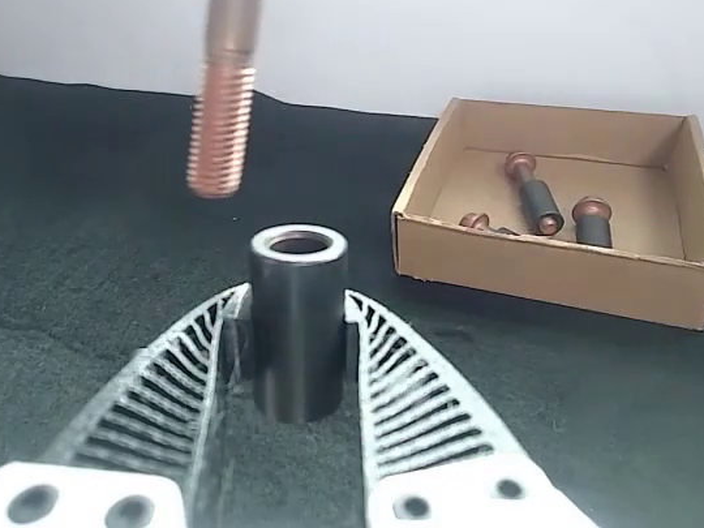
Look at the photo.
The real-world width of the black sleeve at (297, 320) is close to 1.9 cm.
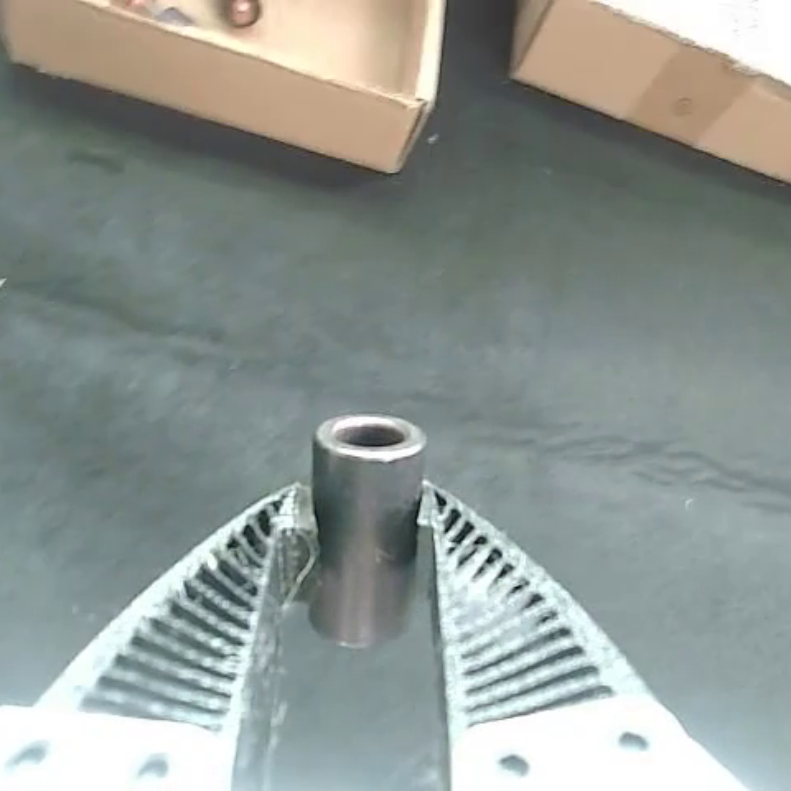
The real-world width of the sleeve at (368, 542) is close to 1.6 cm.
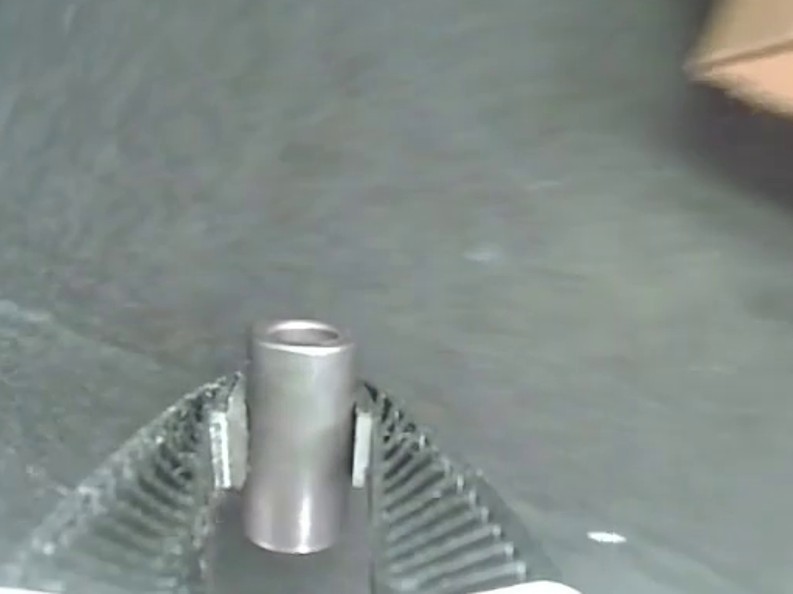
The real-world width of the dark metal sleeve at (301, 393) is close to 1.7 cm.
